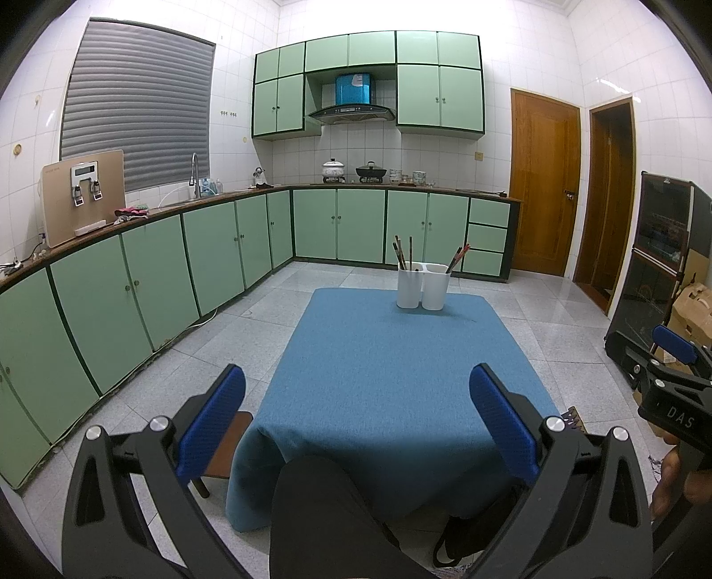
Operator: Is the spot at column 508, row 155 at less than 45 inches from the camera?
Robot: No.
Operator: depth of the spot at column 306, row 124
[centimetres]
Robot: 233.8 centimetres or so.
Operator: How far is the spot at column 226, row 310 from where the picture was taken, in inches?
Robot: 70.4 inches from the camera.
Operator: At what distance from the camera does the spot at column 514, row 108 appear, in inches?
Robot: Roughly 79.6 inches.
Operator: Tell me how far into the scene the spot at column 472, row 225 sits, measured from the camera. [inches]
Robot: About 86.2 inches.
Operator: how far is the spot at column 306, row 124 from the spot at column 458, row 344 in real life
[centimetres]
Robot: Close to 259.6 centimetres.
